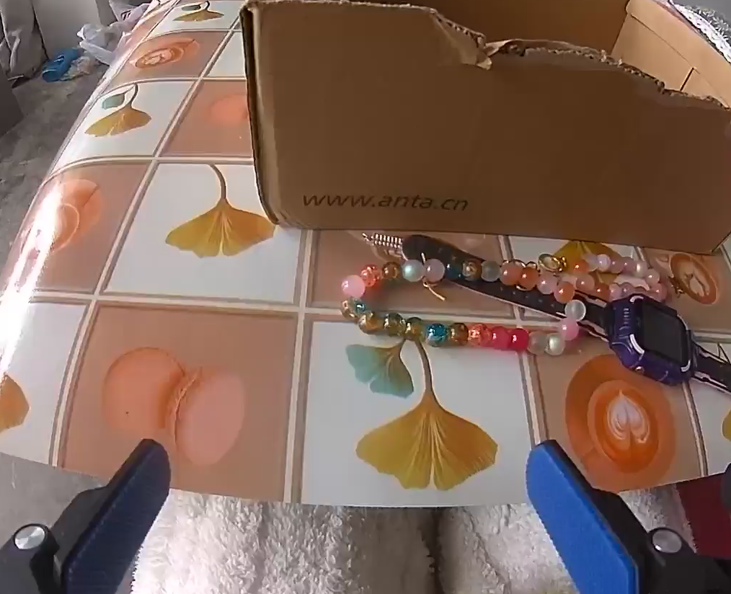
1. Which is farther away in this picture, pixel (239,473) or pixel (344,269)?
pixel (344,269)
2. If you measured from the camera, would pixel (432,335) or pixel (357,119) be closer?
pixel (357,119)
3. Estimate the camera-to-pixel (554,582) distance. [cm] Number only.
17.8
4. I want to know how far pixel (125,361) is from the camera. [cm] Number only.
16.3
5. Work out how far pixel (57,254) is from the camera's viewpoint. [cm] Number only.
18.8
